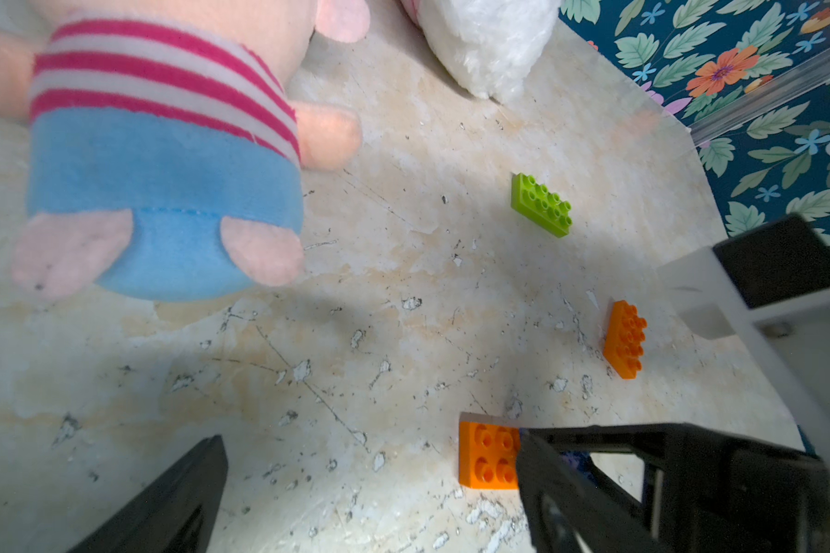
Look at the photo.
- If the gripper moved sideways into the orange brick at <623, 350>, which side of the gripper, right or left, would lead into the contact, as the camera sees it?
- Right
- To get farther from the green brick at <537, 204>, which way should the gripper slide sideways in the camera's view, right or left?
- Left
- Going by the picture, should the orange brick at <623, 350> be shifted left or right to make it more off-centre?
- Right
